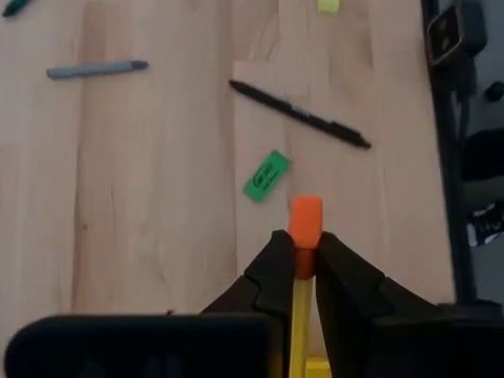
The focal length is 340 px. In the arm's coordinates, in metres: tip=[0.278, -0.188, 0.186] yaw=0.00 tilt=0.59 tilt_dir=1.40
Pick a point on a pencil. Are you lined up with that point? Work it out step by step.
Pencil: at (303, 252)
Where the gripper would land: (263, 265)
Offset right in the image ≈ -0.003 m
Offset up in the image ≈ -0.001 m
Image right, in the arm's axes = (cos(yaw), sin(yaw)) = (cos(0.00), sin(0.00)) = (1.000, 0.000)
Image up, in the arm's axes = (-sin(yaw), cos(yaw)) = (0.000, 1.000)
Move = offset right * image right + offset up * image up = -0.003 * (1.000, 0.000) + (-0.001) * (0.000, 1.000) = (-0.003, -0.001) m
Goal = tip + move = (0.278, -0.188) + (-0.003, -0.001) = (0.275, -0.189) m
Length of the move = sqrt((-0.003)^2 + (-0.001)^2) = 0.003 m
Lined up (within 0.02 m)? 0.003 < 0.02, so yes
